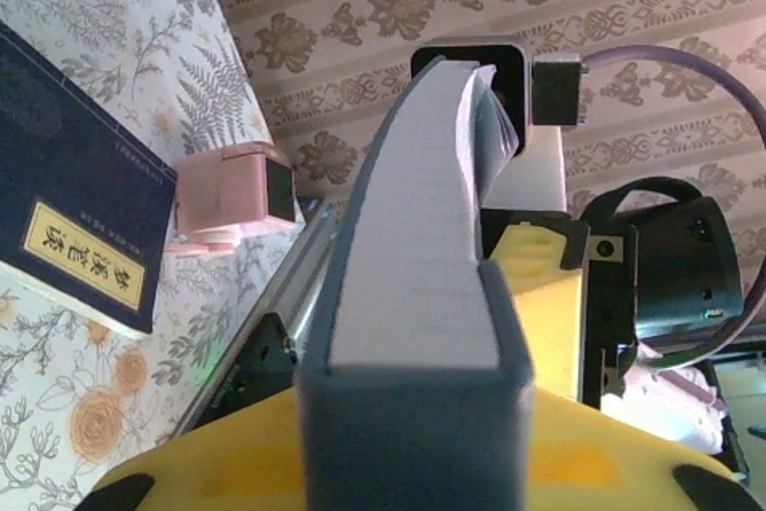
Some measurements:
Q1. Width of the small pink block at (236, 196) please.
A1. 9 centimetres.

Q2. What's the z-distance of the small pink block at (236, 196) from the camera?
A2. 45 centimetres.

